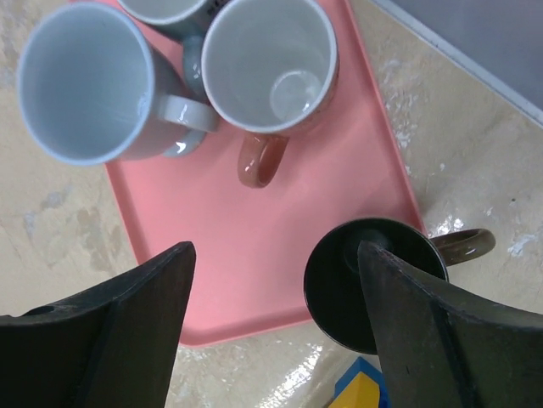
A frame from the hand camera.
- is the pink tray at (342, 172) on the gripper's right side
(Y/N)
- Y.
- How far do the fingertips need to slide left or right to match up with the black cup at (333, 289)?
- 3.3 cm right.
